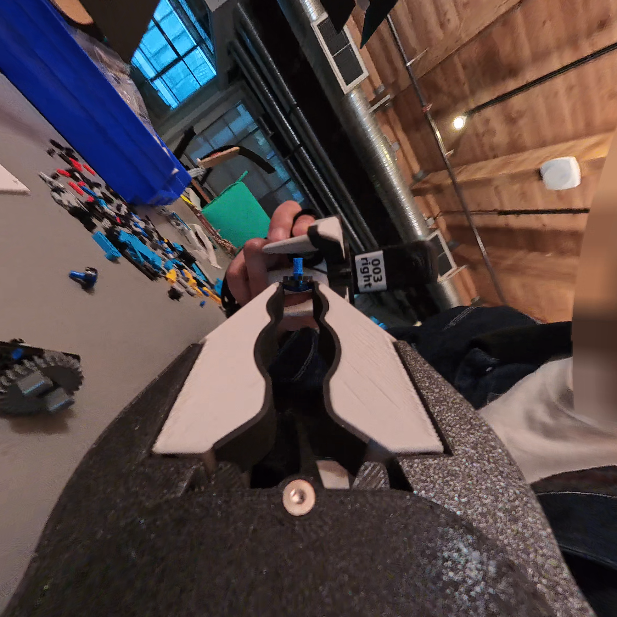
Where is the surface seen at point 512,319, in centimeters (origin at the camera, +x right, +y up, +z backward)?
(30.8, -1.7, -43.9)

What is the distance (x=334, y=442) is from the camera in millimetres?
73

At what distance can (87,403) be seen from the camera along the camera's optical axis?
0.153m

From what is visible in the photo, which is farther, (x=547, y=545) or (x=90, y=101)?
(x=90, y=101)

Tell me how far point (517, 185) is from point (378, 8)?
3388mm

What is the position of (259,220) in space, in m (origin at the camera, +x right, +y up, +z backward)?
(-0.252, 0.448, -1.457)

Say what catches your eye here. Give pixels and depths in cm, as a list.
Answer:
- grey table (36, 303): 16.8 cm
- blue bin (65, 94): 38.8 cm
- blue pin (296, 265): 14.1 cm
- grey gear assembly (32, 381): 11.2 cm

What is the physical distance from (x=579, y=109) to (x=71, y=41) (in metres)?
3.336

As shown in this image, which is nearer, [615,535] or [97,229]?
[615,535]

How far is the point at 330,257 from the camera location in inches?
9.00

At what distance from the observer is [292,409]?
42.0 cm

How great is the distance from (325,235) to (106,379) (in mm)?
162

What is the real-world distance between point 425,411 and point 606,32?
3.224 metres

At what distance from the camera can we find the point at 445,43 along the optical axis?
7.966ft

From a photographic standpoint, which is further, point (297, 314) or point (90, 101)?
point (90, 101)

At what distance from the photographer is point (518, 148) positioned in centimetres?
292.0

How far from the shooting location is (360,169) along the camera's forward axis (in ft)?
16.264

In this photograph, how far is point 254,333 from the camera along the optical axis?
0.097 meters
